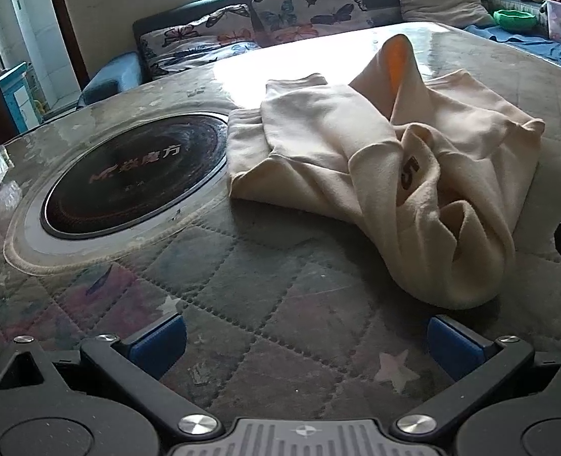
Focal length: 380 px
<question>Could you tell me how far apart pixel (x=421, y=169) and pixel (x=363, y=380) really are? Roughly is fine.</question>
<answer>Approximately 11 centimeters.</answer>
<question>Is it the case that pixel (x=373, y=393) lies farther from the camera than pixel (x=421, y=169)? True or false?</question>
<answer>False.</answer>
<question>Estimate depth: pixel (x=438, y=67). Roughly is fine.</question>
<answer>Approximately 44 centimeters.</answer>
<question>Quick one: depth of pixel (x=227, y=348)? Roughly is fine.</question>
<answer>Approximately 18 centimeters.</answer>
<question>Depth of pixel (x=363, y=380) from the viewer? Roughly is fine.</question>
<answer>Approximately 16 centimeters.</answer>
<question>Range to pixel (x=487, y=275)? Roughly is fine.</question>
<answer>Approximately 15 centimeters.</answer>
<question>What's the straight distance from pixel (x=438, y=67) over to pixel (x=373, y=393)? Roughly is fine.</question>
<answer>Approximately 45 centimeters.</answer>
